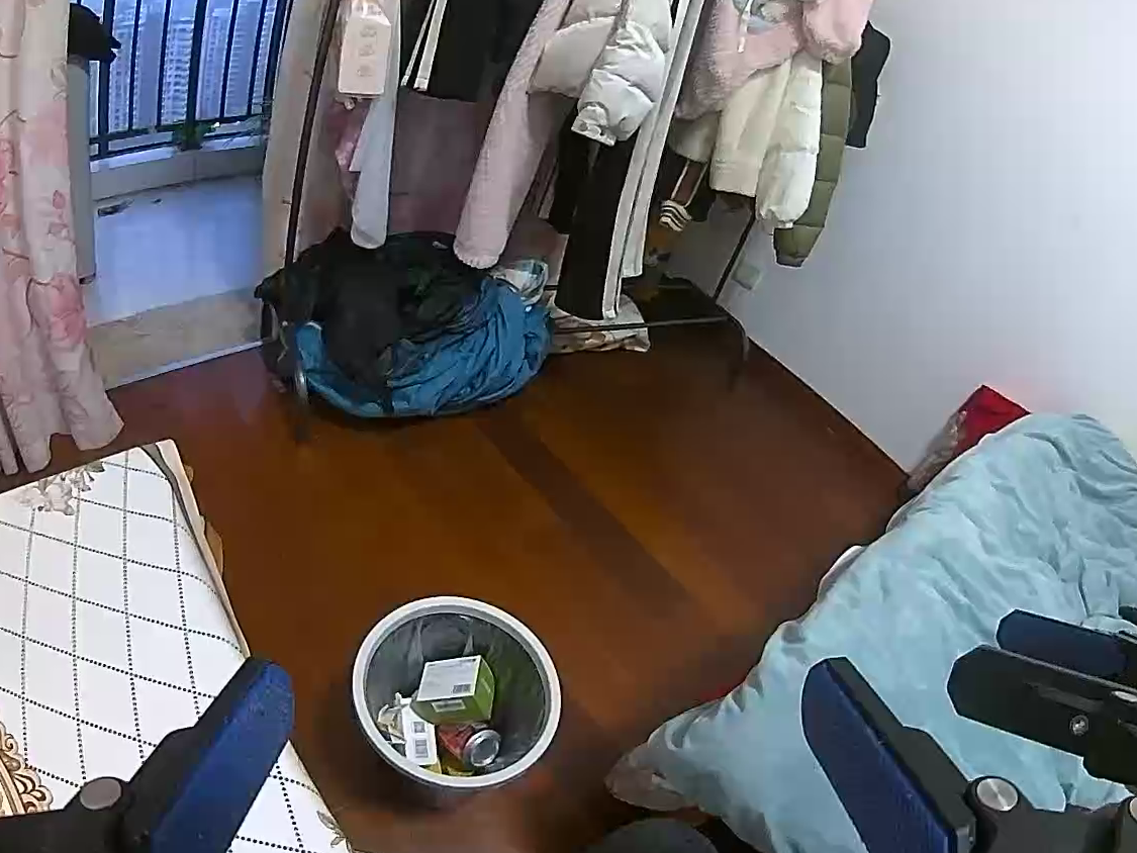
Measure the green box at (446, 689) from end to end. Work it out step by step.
True size ≈ 10.5 cm
Endpoints: (417, 691), (495, 688)
Apparent size = √((495 - 417)² + (691 - 688)²) = 78 px
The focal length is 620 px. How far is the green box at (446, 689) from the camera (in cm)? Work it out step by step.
Distance = focal length · true size / apparent size = 620 · 10.5 / 78 = 83.5 cm
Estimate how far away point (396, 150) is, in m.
1.221
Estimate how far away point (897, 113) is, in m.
1.335
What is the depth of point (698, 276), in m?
2.041
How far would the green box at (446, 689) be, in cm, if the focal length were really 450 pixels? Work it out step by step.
Distance = focal length · true size / apparent size = 450 · 10.5 / 78 = 60.6 cm
